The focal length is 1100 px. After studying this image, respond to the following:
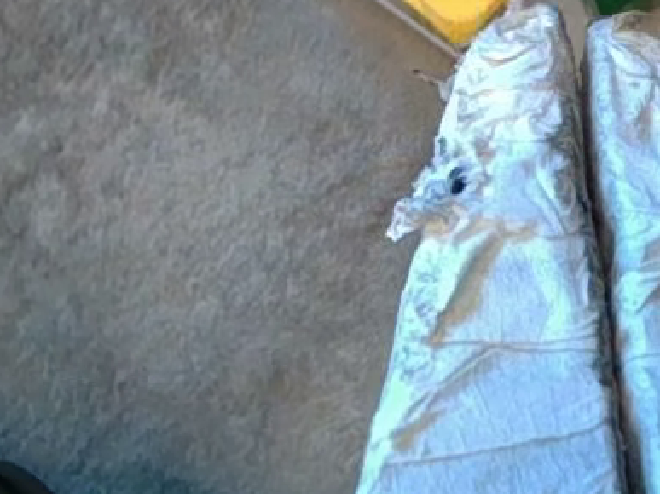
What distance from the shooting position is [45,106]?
0.669m

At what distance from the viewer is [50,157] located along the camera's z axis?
66.7 cm

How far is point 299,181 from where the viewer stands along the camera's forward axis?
63.9 cm

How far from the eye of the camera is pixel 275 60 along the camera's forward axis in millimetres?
645

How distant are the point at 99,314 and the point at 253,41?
0.179 m

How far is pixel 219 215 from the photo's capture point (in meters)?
0.646

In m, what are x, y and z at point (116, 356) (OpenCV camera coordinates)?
(-0.118, 0.060, 0.653)

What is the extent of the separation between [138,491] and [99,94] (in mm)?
228

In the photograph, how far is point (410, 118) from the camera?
62.8cm

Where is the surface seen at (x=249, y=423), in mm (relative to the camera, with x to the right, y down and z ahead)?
(-42, 96, 636)

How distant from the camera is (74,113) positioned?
666 mm

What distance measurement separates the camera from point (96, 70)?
66.5 centimetres

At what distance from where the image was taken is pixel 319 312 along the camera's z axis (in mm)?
632

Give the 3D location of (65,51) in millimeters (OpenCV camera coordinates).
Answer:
(-156, -118, 669)

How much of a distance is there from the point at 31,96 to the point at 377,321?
246 mm
